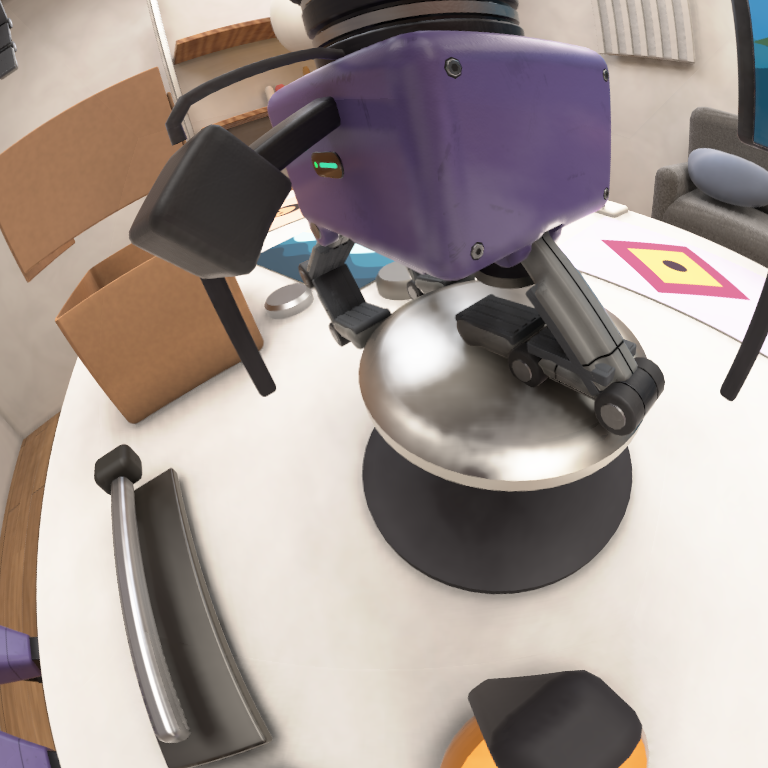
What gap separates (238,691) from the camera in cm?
10.8

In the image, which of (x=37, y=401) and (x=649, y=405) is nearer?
(x=649, y=405)

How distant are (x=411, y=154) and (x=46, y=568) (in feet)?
1.131

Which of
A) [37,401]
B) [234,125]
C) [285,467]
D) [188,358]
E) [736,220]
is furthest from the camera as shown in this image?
[37,401]

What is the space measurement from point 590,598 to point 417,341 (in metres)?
0.138

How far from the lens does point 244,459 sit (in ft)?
0.731

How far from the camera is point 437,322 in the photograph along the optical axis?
153mm

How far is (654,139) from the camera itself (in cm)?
134.3

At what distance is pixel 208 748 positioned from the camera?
0.280ft

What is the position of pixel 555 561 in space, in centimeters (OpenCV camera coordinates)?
(7.5, 7.8, 13.4)

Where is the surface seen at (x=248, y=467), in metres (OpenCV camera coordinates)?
(-0.087, 0.053, 0.217)

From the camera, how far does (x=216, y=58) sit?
1.089 m

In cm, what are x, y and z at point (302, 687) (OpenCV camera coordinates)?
(-3.6, 13.3, 11.7)

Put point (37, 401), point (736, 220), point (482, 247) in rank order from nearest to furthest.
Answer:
point (482, 247), point (736, 220), point (37, 401)

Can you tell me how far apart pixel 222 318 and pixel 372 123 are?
0.116m

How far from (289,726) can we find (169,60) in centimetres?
198.2

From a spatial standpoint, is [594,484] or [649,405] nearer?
[649,405]

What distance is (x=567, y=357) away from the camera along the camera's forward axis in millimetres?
96

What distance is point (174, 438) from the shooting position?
0.250 m

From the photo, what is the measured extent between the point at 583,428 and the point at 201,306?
0.890ft

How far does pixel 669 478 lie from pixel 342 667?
0.190 meters

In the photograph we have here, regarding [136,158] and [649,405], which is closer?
[649,405]

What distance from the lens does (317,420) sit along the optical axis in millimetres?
237
